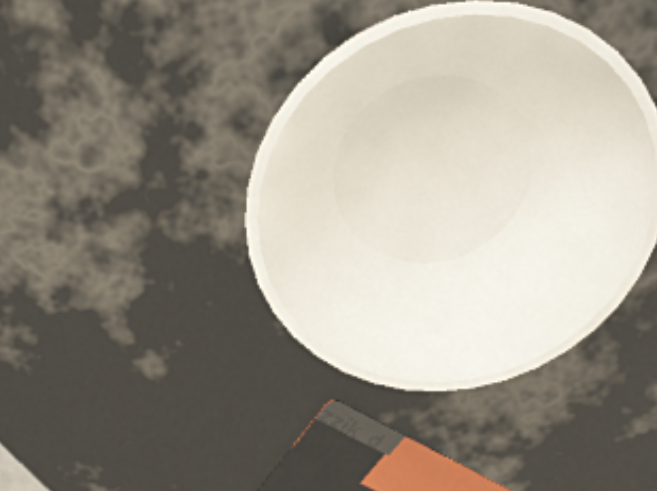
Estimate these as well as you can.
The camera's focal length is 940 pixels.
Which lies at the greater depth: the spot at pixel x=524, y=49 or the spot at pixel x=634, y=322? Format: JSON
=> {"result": "spot at pixel x=634, y=322"}
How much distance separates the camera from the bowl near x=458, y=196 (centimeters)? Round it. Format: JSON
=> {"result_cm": 27}
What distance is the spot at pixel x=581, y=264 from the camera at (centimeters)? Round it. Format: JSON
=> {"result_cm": 27}
